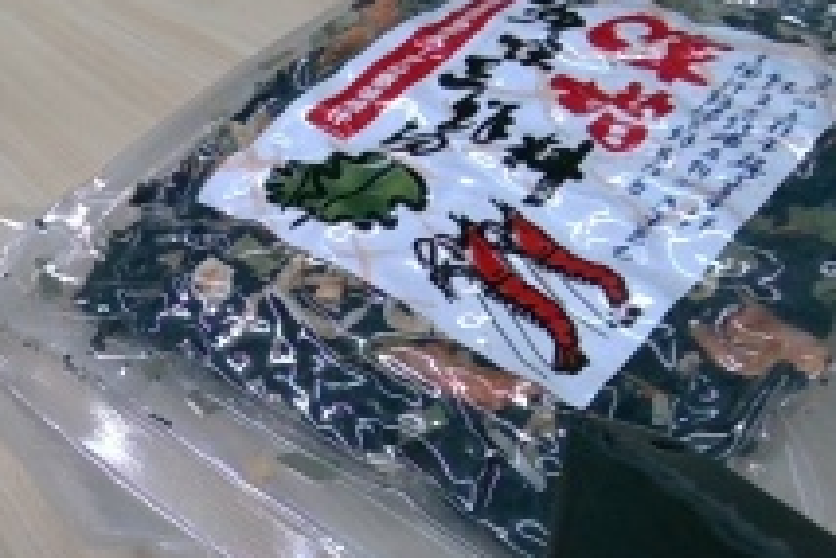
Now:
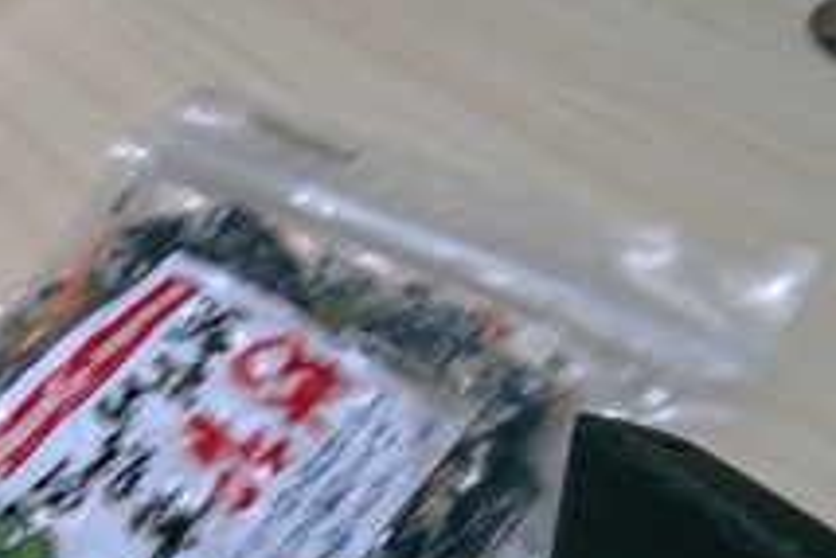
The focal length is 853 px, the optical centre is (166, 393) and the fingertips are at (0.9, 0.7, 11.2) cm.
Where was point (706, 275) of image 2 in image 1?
out of view
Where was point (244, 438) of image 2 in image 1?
[617, 92]
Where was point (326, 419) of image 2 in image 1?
[706, 74]
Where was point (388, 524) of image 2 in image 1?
[805, 154]
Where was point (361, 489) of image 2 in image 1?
[765, 126]
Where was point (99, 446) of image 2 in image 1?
[453, 106]
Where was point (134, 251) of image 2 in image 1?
out of view
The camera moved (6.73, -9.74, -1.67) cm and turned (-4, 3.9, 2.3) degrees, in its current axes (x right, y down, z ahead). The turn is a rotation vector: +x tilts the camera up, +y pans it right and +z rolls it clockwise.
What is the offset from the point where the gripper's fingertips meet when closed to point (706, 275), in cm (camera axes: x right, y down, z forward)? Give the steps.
Match in image 1: out of view, so can't triangulate
Depth ≈ 23.2 cm
Right of the camera ≈ 14.9 cm
Down from the camera ≈ -3.2 cm
From the fingertips = (right, down, depth) − fingertips = (14.9, -3.2, 23.2) − (0.9, 0.7, 11.2) = (14.0, -3.9, 12.0) cm
Would closing now pinch that exact spot? no
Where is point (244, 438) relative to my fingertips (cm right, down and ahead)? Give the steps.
Match in image 1: (617, 92)
Lens distortion: small
Corrected for the turn = (617, 92) rotated by (4, -3.9, -2.3) degrees = (543, 18)
Parallax in y = 18 − 438 = -420 px
Pixels from centre = 18 − 393 = -375 px
Depth = (focal length × move down − pixels from centre × move ahead) ÷ parallax = (853 × (-9.74) − (-375) × (-1.67)) ÷ (-420) = (-8308.22 − 626.25) ÷ (-420) = -8934.47 ÷ (-420) = 21.3 cm
Right of the camera = (x − centre x) × depth ÷ focal length = (244 − 166) × 21.3 ÷ 853 = 1.9 cm
Down from the camera = (y − centre y) × depth ÷ focal length = (438 − 393) × 21.3 ÷ 853 = 1.1 cm
From the fingertips = (right, down, depth) − fingertips = (1.9, 1.1, 21.3) − (0.9, 0.7, 11.2) = (1.0, 0.4, 10.1) cm
Would closing now pinch that exact spot? no
